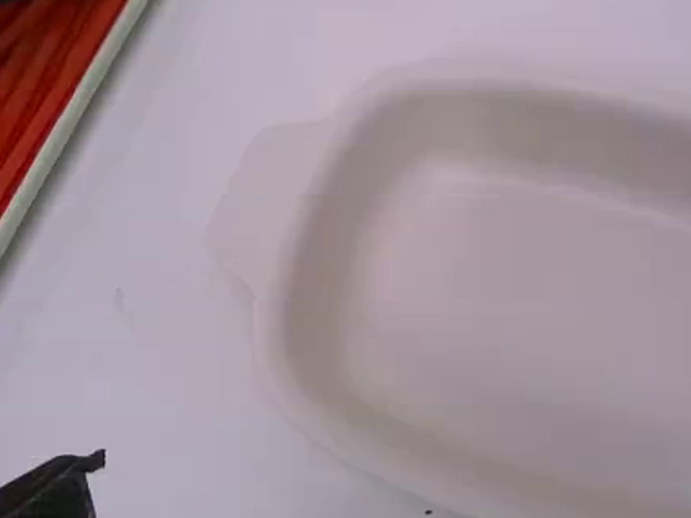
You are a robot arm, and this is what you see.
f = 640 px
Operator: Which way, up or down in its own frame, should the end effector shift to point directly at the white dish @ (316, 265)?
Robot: Move down.
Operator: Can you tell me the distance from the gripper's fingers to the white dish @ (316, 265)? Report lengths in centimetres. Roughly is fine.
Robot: The white dish @ (316, 265) is 13cm away.
